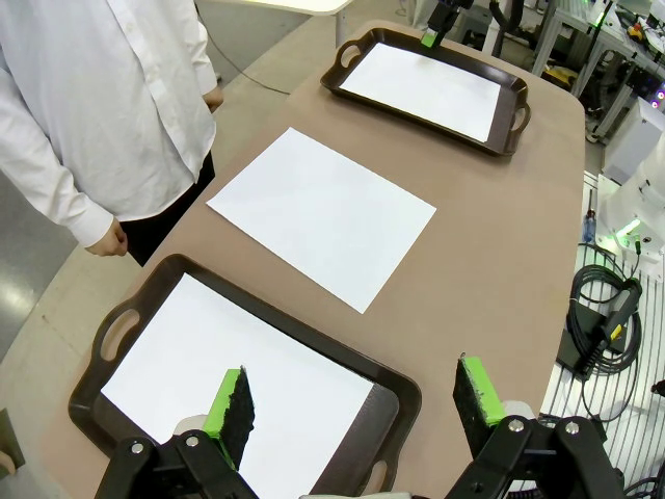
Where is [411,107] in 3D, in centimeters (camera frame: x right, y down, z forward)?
(15.3, -28.3, 67.4)

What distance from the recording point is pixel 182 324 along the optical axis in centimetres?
46.7

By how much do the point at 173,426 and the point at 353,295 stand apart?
0.293 m

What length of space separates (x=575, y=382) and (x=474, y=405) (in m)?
0.652

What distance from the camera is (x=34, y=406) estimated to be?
1.091 m

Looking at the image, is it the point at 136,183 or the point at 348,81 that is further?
the point at 348,81

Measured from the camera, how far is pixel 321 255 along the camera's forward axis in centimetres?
52.9

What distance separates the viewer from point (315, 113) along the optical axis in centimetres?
66.5

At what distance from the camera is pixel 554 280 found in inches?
20.60

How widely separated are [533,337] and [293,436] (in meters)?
0.357

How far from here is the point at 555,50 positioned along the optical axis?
6.749 feet

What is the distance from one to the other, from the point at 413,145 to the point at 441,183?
0.304 feet

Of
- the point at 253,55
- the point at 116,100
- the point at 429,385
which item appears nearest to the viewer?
the point at 429,385

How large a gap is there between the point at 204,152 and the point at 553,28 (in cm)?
194.7

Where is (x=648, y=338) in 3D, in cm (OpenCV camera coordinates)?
(72.5, 19.1, 62.5)

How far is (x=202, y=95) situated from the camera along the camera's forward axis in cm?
70.4

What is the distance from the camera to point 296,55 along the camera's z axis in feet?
6.745

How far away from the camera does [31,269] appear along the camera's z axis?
1.362 m

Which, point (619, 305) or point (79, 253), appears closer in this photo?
point (619, 305)

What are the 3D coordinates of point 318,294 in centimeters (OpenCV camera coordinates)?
(-1.9, 5.3, 50.1)

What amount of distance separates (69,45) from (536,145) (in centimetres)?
84.0

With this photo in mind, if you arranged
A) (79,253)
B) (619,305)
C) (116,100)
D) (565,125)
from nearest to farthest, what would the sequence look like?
(116,100), (619,305), (565,125), (79,253)

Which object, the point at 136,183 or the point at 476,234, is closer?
the point at 476,234
